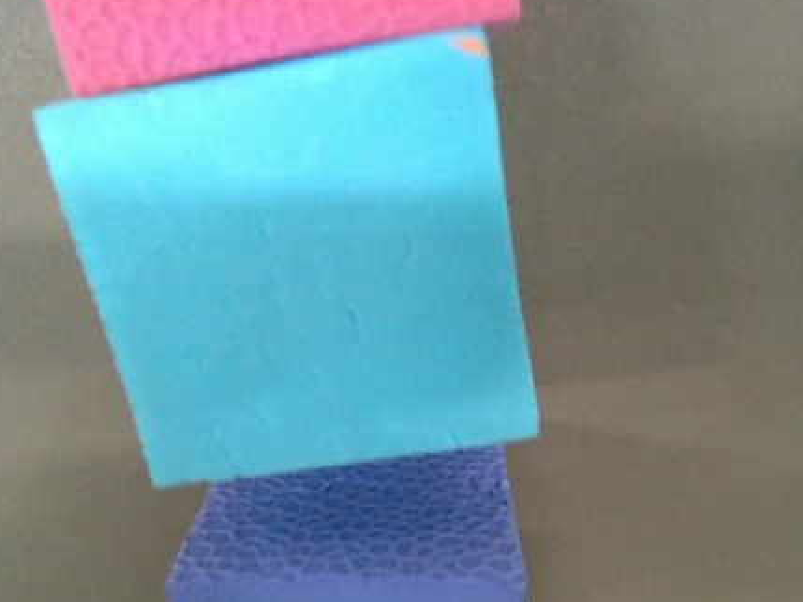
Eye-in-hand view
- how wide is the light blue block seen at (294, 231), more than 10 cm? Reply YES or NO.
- NO.
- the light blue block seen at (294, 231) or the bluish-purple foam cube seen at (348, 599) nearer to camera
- The light blue block.
